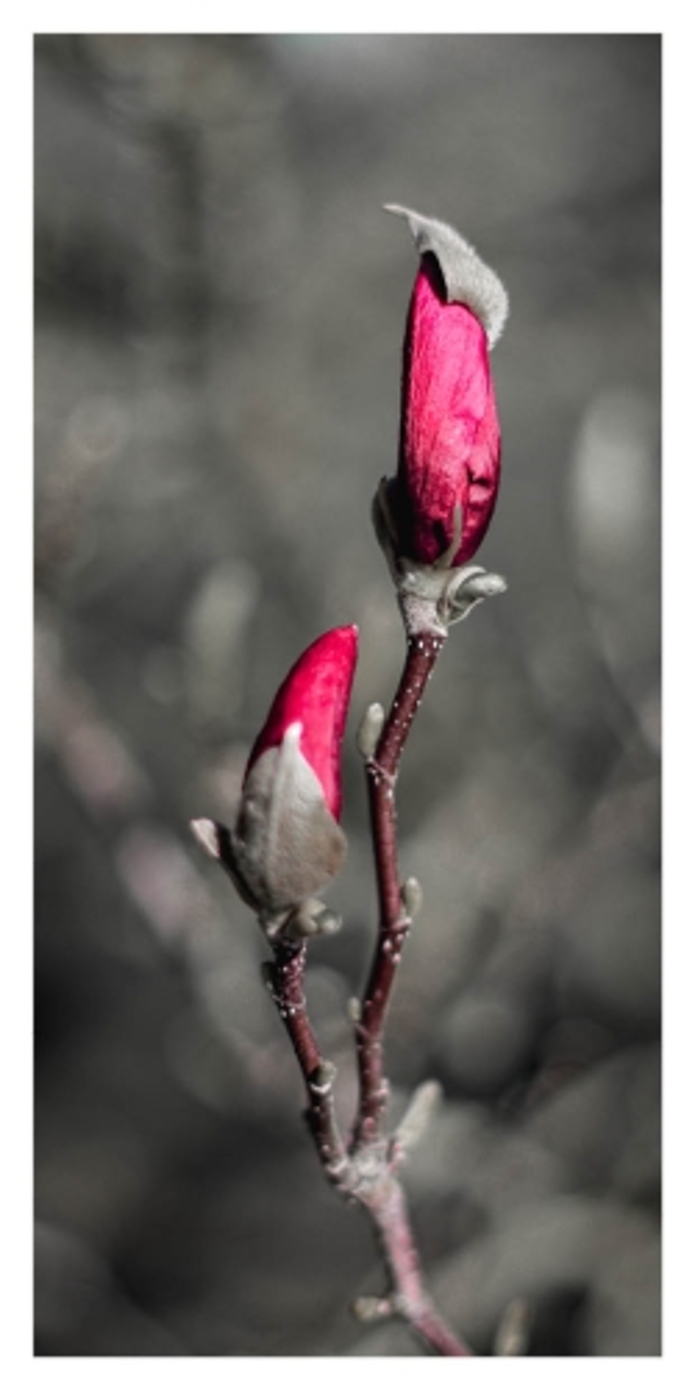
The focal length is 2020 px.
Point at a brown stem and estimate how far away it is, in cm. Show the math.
Position in the image: (387, 885)
Opposite edges: (365, 1141), (410, 640)
Span in pixels = √((410 − 365)² + (1141 − 640)²) = 503 px
Real span ≈ 7.1 cm
Depth = focal length × real span / span in pixels = 2020 × 7.1 / 503 = 28.5 cm
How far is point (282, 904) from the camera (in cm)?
26.4
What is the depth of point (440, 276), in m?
0.276
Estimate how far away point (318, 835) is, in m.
0.258
